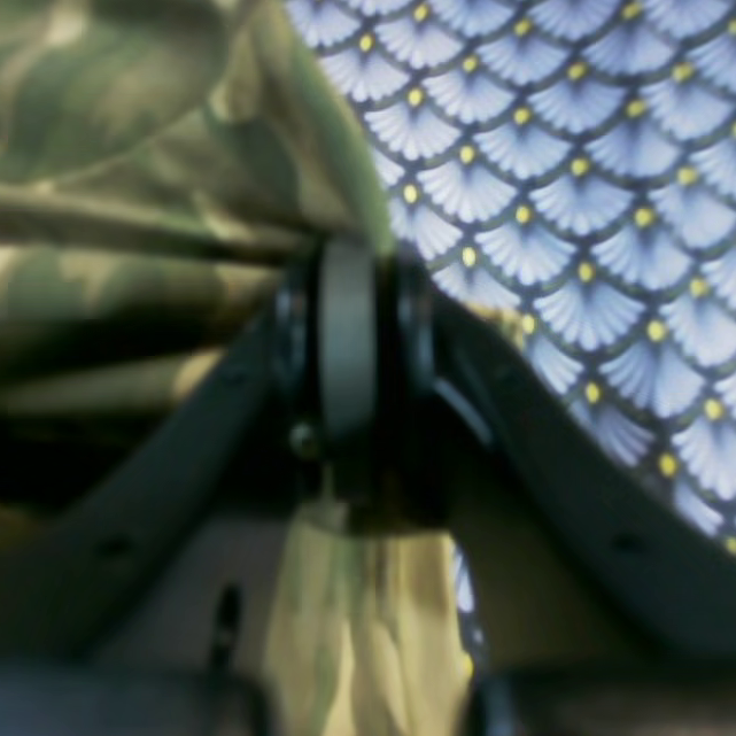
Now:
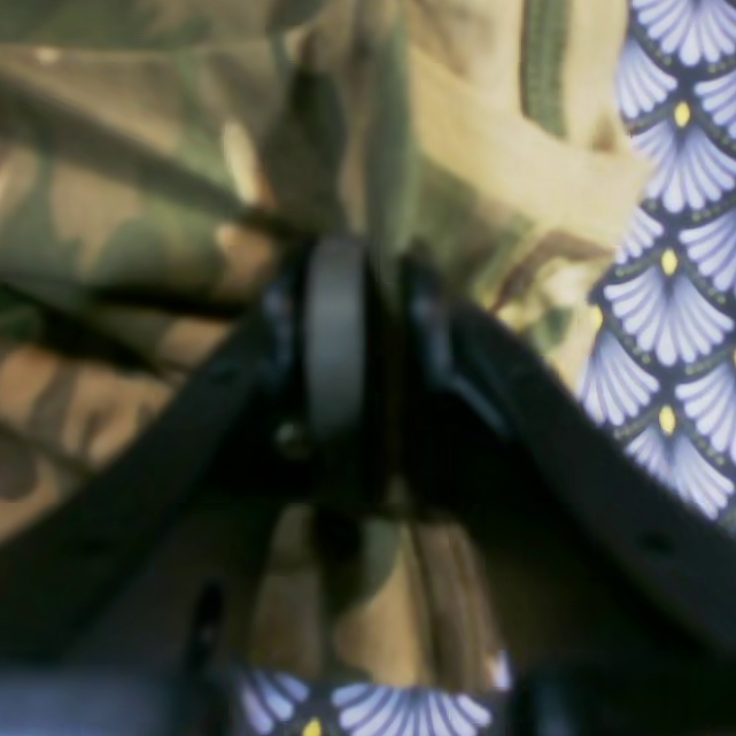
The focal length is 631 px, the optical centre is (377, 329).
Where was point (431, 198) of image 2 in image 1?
out of view
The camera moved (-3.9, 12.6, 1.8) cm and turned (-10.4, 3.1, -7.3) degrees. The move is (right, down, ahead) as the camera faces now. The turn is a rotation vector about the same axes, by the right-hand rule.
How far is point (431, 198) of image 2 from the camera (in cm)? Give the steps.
In image 1: out of view, so can't triangulate
Estimated depth ~ 12.4 cm
